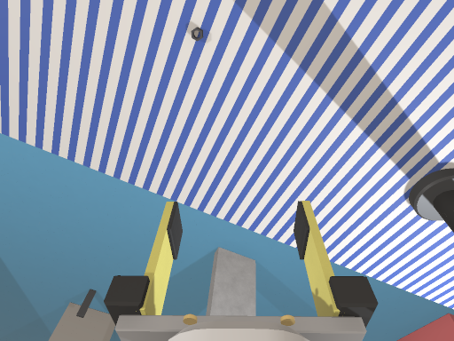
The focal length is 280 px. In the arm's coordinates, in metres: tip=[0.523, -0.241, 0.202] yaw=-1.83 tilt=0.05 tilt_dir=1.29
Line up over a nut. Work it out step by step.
Nut: at (199, 30)
Where the gripper would land: (246, 83)
Gap right in the picture ≈ -0.054 m
Gap up in the picture ≈ 0.064 m
Picture right, in the arm's axes = (cos(yaw), sin(yaw)) = (cos(-1.83), sin(-1.83)) = (-0.256, -0.967)
Picture up, in the arm's axes = (-sin(yaw), cos(yaw)) = (0.967, -0.256)
Move = gap right · picture right + gap up · picture up = -0.054 · (-0.256, -0.967) + 0.064 · (0.967, -0.256) = (0.076, 0.036) m
Target = tip + move = (0.523, -0.241) + (0.076, 0.036) = (0.599, -0.205) m
Distance to move = √(0.076² + 0.036²) = 0.084 m
Lined up to begin with (within 0.02 m)? 0.084 ≥ 0.02, so no
